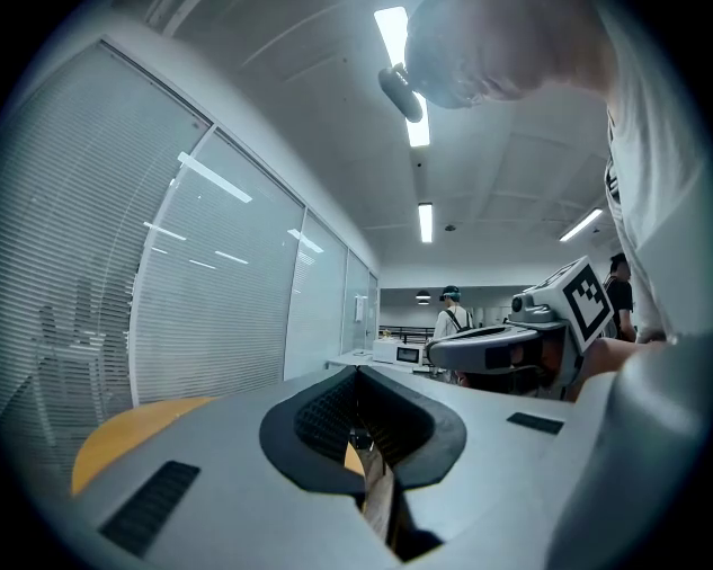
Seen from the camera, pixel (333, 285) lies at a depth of 2324 millimetres.
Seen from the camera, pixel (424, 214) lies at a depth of 2557 millimetres.
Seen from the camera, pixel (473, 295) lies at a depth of 4075 millimetres.
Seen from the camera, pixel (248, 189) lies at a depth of 1077 millimetres.
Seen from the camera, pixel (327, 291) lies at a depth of 2161 millimetres.
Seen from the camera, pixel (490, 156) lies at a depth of 1858 millimetres.
